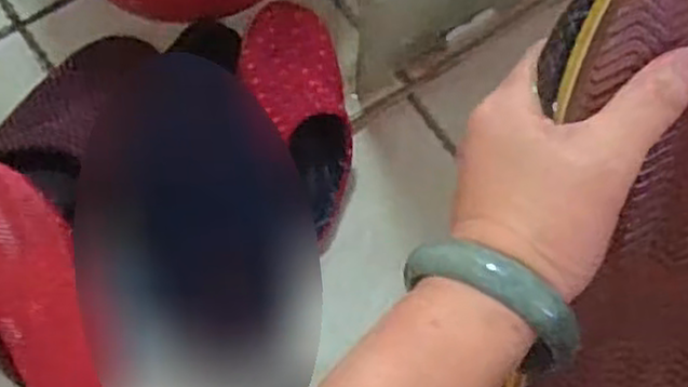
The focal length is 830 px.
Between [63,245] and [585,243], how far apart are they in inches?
22.45

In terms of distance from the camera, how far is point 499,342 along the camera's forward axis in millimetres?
273

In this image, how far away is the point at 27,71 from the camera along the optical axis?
880 millimetres

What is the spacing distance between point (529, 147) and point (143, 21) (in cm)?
74.1

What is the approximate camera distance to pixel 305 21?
30.93 inches

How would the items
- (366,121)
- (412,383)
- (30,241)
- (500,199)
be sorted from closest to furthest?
(412,383) → (500,199) → (30,241) → (366,121)

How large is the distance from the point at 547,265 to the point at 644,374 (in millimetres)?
110

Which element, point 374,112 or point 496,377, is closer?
point 496,377

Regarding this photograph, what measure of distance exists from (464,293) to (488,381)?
0.030 meters

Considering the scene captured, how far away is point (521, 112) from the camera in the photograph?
30.9 centimetres

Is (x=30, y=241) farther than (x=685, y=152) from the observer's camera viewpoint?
Yes

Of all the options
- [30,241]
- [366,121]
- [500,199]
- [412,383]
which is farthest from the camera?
[366,121]

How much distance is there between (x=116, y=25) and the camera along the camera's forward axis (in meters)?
0.934

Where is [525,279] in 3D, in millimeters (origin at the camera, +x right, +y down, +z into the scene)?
(61, 29, 279)

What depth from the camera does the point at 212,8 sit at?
963 mm

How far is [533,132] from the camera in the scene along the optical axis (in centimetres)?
30.1

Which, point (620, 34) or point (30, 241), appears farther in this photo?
point (30, 241)

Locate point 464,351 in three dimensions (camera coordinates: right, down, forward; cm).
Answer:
(3.9, 5.1, 26.9)

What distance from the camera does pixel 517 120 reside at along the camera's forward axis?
0.307m

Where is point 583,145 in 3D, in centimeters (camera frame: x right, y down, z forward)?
(8.3, -1.7, 28.8)

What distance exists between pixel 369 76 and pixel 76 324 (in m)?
0.382

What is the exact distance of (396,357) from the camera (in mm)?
264

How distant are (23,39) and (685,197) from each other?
0.756 m
